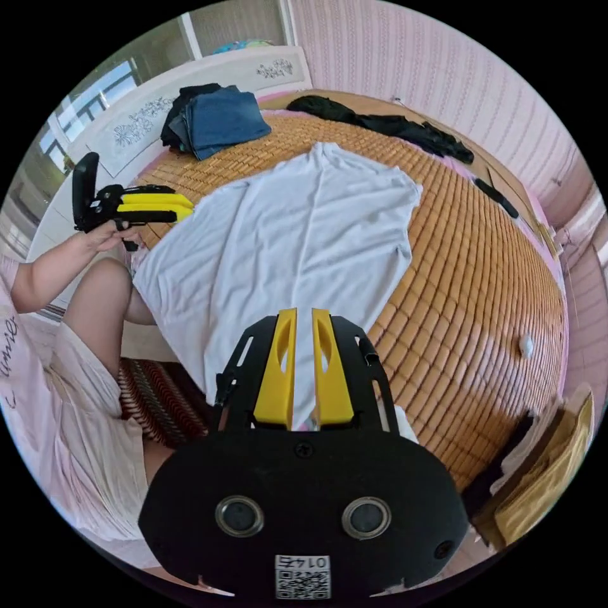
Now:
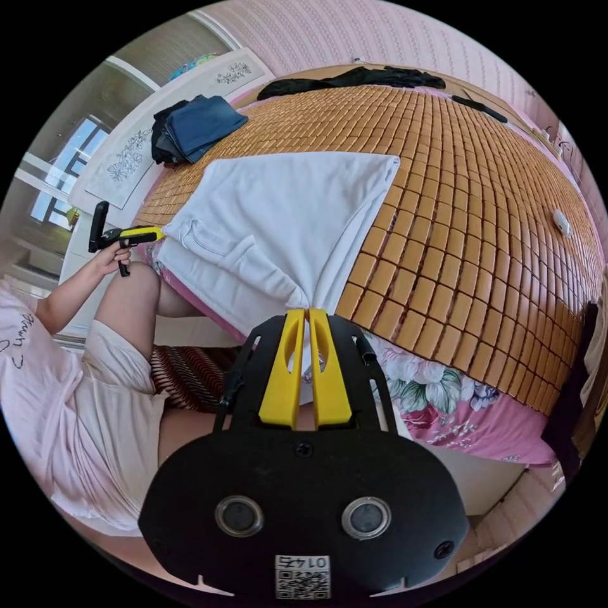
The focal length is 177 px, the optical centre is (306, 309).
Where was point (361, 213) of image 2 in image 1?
hidden
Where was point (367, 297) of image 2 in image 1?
hidden
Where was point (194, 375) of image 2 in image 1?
[159, 401]
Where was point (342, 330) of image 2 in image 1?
on the gripper
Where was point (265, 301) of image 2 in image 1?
hidden
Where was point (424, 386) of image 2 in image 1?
hidden
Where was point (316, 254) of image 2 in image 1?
[306, 361]
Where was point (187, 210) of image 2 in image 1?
[179, 229]
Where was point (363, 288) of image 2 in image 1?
hidden
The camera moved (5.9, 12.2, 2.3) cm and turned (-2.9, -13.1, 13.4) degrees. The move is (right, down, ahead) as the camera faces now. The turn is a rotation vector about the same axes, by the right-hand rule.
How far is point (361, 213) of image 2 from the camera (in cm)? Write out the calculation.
Same point in image 1: hidden, so can't triangulate
Depth by eye ≈ 20.6 cm
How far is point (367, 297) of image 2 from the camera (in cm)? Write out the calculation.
Same point in image 1: hidden, so can't triangulate
Depth by eye ≈ 20.2 cm
